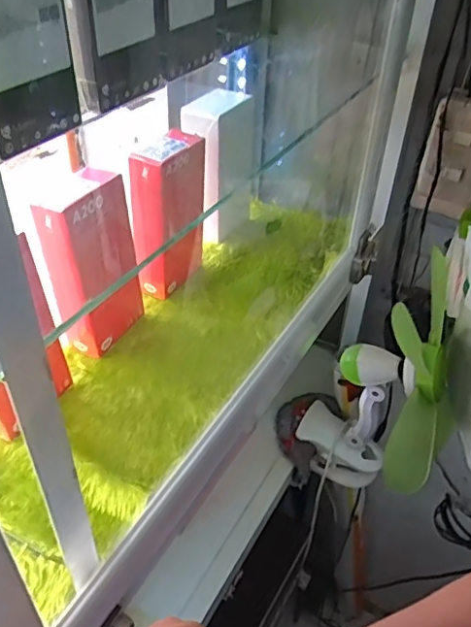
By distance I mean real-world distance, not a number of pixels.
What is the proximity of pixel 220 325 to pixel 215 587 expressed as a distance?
350 millimetres

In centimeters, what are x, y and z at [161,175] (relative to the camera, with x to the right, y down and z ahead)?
(-8.1, -15.1, 59.7)

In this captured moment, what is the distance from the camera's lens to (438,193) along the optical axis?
698 mm

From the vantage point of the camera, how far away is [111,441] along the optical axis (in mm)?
523

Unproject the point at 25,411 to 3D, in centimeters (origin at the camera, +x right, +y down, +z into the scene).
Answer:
(-10.8, 5.0, 28.0)

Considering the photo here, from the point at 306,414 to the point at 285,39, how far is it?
560mm

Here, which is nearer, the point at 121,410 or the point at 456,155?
the point at 121,410

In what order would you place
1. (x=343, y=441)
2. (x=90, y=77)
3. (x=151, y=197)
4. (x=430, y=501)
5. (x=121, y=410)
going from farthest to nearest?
(x=430, y=501)
(x=343, y=441)
(x=151, y=197)
(x=121, y=410)
(x=90, y=77)

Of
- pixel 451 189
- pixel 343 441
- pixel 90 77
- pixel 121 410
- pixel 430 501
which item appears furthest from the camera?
pixel 430 501

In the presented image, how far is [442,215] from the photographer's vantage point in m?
0.759

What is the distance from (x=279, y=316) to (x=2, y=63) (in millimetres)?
402

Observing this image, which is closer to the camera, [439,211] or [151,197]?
[151,197]

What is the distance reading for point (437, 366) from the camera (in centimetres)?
69.4

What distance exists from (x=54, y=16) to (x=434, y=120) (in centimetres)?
44.7

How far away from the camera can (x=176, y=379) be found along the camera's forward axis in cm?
58.7

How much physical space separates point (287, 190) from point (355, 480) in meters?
0.453

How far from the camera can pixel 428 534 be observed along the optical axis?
3.688ft

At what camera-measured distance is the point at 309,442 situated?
848 millimetres

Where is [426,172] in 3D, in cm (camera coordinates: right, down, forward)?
(24.1, -17.8, 70.7)

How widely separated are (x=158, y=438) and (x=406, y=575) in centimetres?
88.0

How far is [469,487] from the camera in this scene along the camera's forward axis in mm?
950

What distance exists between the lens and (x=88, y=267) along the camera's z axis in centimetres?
55.5
